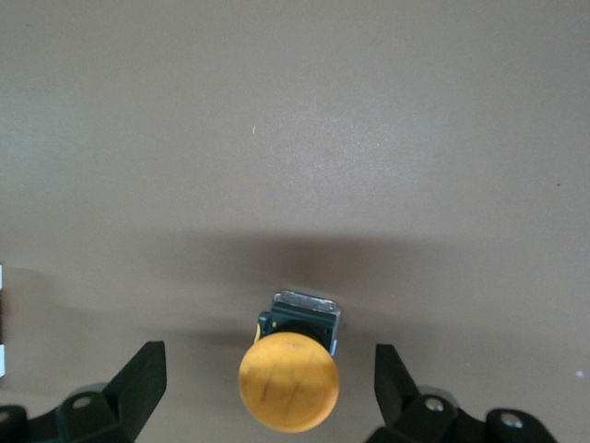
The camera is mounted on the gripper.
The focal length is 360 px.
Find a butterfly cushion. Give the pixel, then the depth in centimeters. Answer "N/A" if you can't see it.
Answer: N/A
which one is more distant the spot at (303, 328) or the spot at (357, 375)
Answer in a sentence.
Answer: My answer is the spot at (357, 375).
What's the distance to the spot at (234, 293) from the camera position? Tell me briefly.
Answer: Somewhere near 21.4 cm.
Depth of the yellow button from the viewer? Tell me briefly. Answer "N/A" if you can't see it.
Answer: Maybe 13.6 cm.
